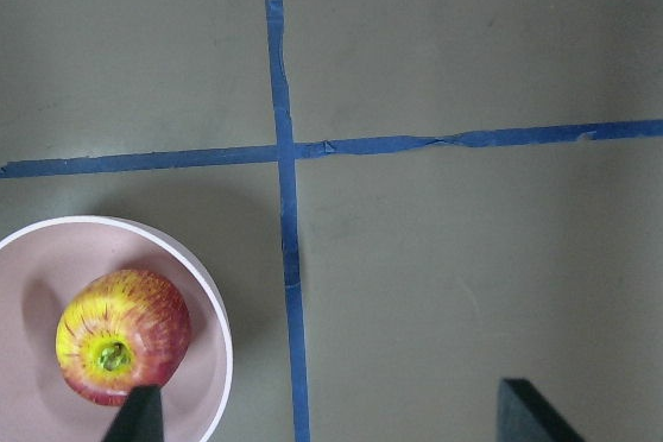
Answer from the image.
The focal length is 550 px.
Centering the tool tip on the bowl near (17, 291) calls for a sideways translation of 6.7 inches left.
Along where the gripper points, the separation between its tips and the bowl near (17, 291) is 6.4 inches.
